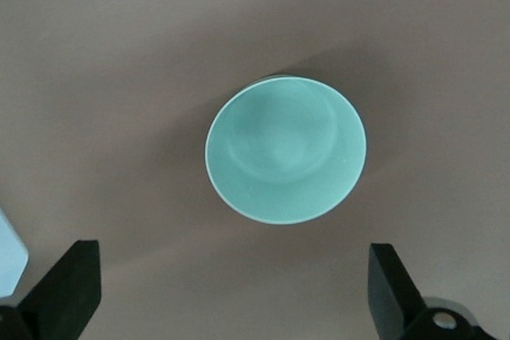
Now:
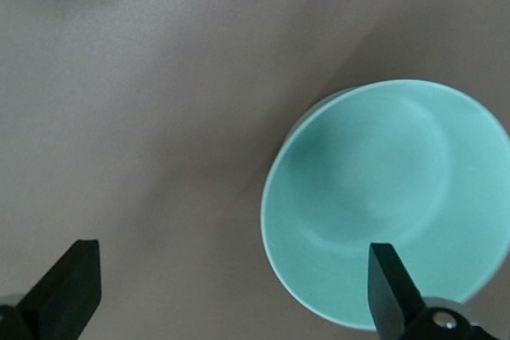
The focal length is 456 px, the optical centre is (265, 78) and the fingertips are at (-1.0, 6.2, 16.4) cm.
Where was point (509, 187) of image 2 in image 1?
[352, 175]
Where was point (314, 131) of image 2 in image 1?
[264, 90]
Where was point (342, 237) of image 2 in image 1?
[248, 161]
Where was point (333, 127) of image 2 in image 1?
[276, 93]
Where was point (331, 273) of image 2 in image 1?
[233, 177]
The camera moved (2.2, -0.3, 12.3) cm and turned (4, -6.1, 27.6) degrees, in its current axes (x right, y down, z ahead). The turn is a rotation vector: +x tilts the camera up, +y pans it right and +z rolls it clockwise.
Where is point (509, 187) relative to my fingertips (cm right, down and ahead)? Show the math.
Same point in image 1: (352, 175)
Lens distortion: small
Without the rotation = (352, 175) rotated by (-4, 6.1, -27.6) degrees = (448, 145)
Shift in x = 448 - 509 = -61 px
Pixels from centre = 448 - 265 = 183 px
Depth = (focal length · move right - pixels from centre · move ahead) / shift = (456 · 2.2 - 183 · 12.3) / (-61) = (1003.2 - 2250.9) / (-61) = -1247.7 / (-61) = 20.5 cm
Right of the camera = (x - centre x) · depth / focal length = (509 - 265) · 20.5 / 456 = 11.0 cm
Down from the camera = (y - centre y) · depth / focal length = (187 - 78) · 20.5 / 456 = 4.9 cm
From the fingertips = (right, down, depth) - fingertips = (11.0, 4.9, 20.5) - (-1.0, 6.2, 16.4) = (12.0, -1.3, 4.1) cm
Would closing now pinch that exact spot? no
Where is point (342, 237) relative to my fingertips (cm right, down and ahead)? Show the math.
Same point in image 1: (248, 161)
Lens distortion: small
Without the rotation = (248, 161) rotated by (-4, 6.1, -27.6) degrees = (344, 181)
Shift in y = 181 - 237 = -56 px
Pixels from centre = 181 - 78 = 103 px
Depth = (focal length · move down - pixels from centre · move ahead) / shift = (456 · (-0.3) - 103 · 12.3) / (-56) = (-136.8 - 1266.9) / (-56) = -1403.7 / (-56) = 25.1 cm
Right of the camera = (x - centre x) · depth / focal length = (342 - 265) · 25.1 / 456 = 4.2 cm
Down from the camera = (y - centre y) · depth / focal length = (237 - 78) · 25.1 / 456 = 8.8 cm
From the fingertips = (right, down, depth) - fingertips = (4.2, 8.8, 25.1) - (-1.0, 6.2, 16.4) = (5.2, 2.6, 8.7) cm
Would closing now pinch that exact spot? no
